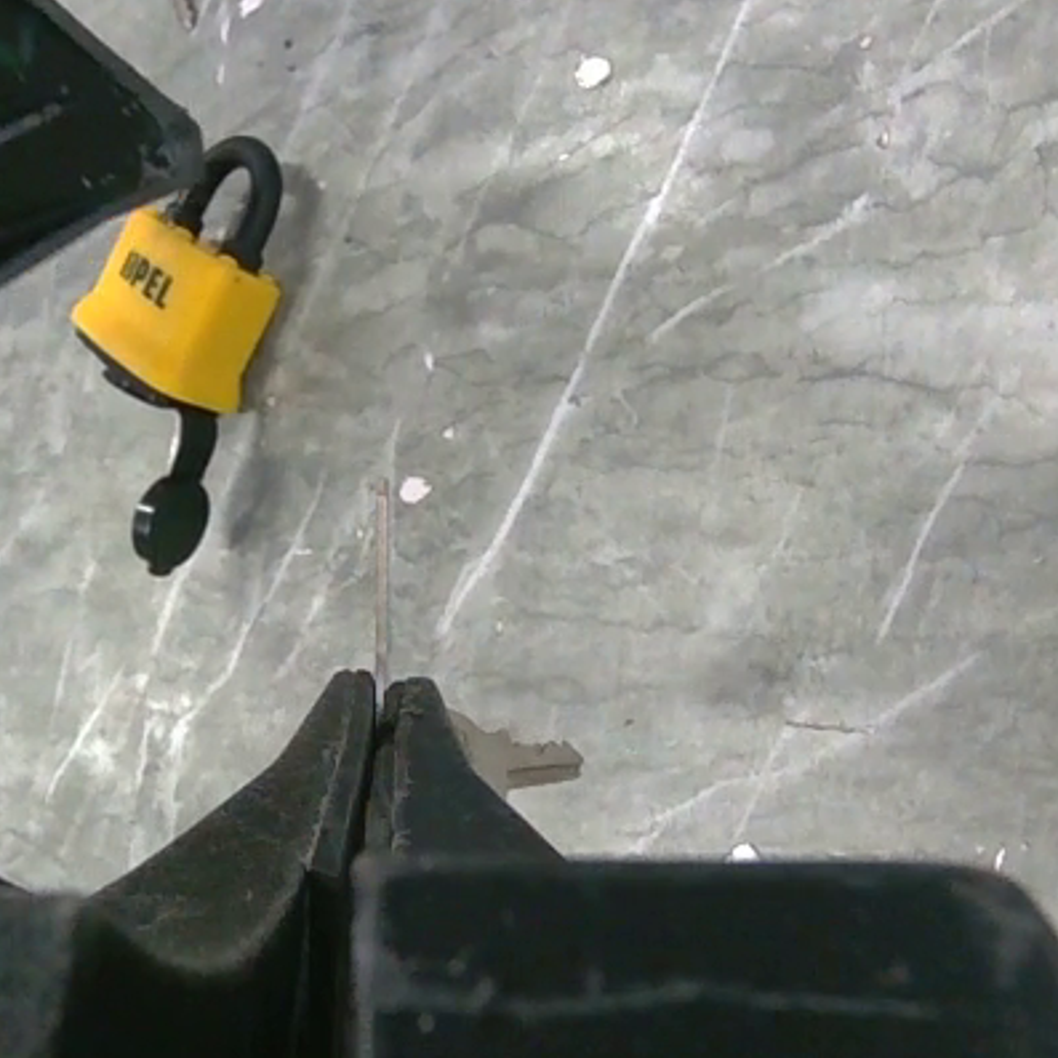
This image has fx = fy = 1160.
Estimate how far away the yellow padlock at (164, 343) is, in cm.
29.5
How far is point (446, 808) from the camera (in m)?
0.10
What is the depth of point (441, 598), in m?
0.25
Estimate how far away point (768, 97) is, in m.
0.21
